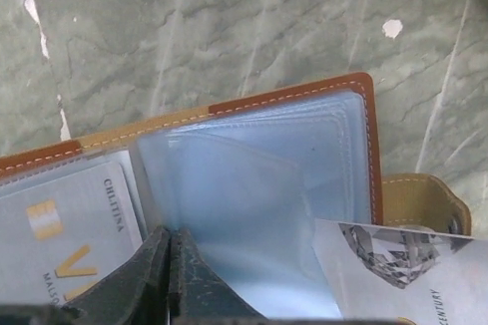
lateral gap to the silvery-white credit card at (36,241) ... Left 4.1 cm.
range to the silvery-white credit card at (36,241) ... 13.2 cm.
